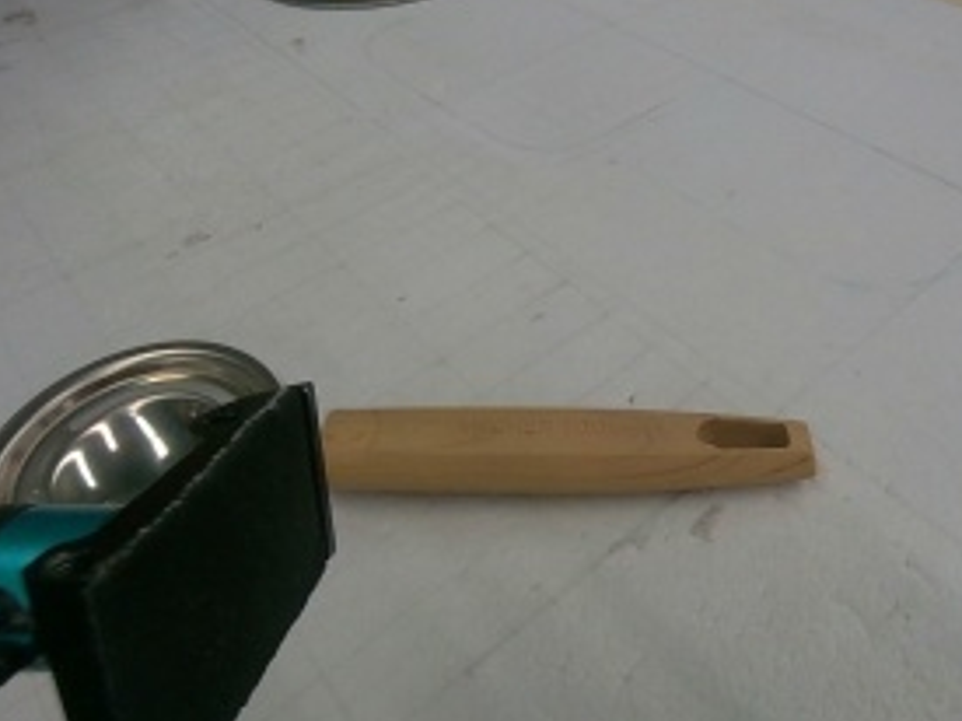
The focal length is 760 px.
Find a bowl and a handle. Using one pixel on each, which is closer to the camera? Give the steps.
Bowl: pixel (117, 425), depth ≈ 20.4 cm
Handle: pixel (561, 449), depth ≈ 17.6 cm
Comparison: 17.6 < 20.4
Closer: handle
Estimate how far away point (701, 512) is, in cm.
18.2
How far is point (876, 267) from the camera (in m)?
0.238
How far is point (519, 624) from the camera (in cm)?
16.6
